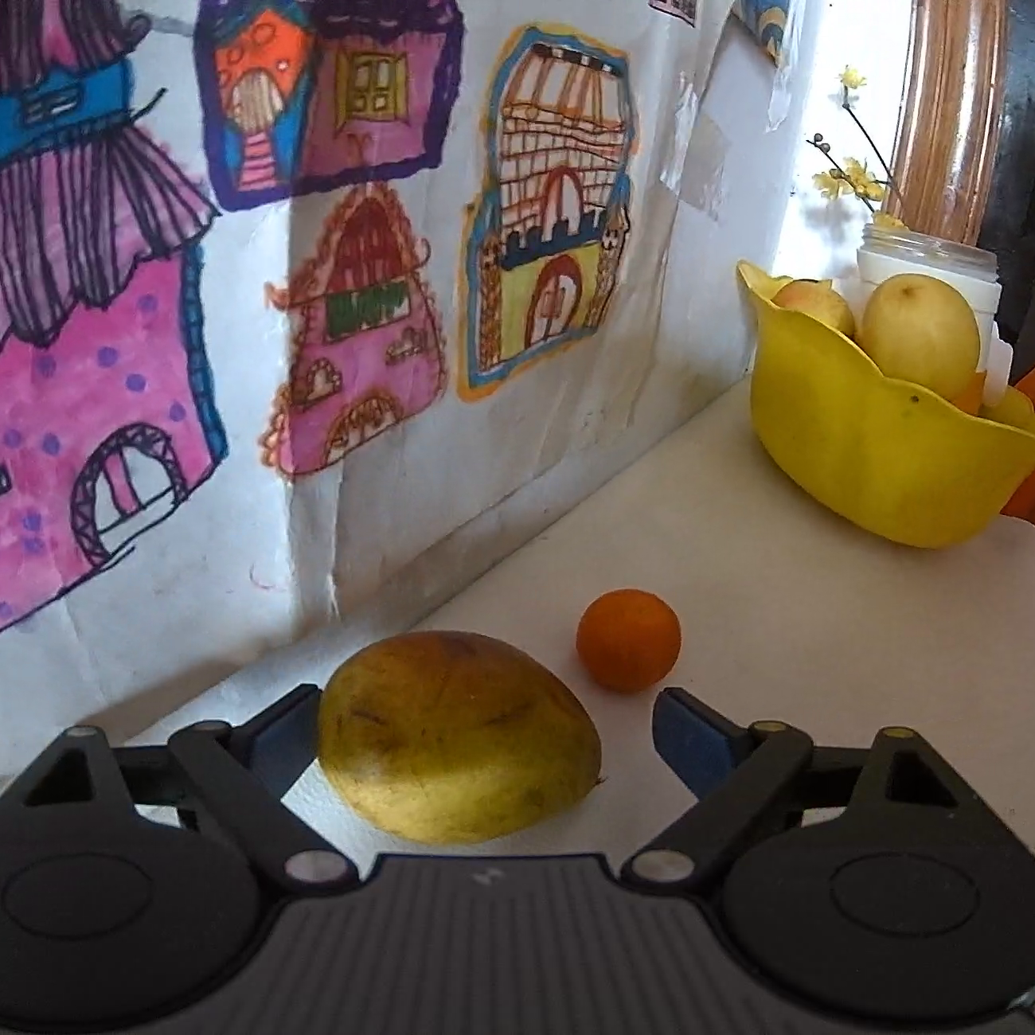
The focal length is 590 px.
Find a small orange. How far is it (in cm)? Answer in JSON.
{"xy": [628, 650], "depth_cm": 17.2}
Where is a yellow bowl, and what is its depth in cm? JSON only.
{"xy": [897, 470], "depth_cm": 21.9}
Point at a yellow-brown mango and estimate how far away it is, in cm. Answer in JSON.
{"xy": [455, 736], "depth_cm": 10.5}
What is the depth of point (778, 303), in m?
0.258
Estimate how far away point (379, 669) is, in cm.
11.4
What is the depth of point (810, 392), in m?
0.238
